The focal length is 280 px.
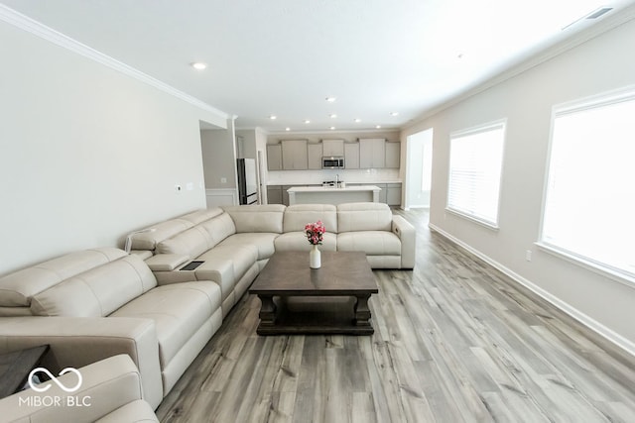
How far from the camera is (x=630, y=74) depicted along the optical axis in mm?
2102

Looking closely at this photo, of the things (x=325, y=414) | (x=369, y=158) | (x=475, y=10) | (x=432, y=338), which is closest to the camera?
(x=325, y=414)

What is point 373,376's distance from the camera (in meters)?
1.97

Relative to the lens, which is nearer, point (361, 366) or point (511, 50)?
point (361, 366)

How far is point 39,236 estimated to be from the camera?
6.97ft

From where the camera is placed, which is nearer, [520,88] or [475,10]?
[475,10]

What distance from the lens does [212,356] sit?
2240 mm

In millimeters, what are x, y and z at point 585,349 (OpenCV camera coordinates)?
(2097, 1077, 2195)

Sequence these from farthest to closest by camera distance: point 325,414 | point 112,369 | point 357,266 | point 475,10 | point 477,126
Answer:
point 477,126 → point 357,266 → point 475,10 → point 325,414 → point 112,369

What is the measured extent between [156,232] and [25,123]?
135cm

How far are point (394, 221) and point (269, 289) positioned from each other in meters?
2.49

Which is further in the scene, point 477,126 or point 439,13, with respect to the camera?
point 477,126

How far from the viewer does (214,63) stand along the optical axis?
2.99 meters

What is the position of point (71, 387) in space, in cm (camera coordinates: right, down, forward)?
(-99, 71, 113)

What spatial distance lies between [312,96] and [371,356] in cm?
381

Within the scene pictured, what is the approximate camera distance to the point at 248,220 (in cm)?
445

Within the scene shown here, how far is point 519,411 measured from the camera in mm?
1672

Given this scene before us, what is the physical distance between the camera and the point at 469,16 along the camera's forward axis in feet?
6.81

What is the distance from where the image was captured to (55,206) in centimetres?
225

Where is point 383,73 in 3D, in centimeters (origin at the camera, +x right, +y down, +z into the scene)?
(80, -167, 340)

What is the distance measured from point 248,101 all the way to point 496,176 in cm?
400

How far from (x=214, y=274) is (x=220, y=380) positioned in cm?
88

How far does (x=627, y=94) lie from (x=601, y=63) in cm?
39
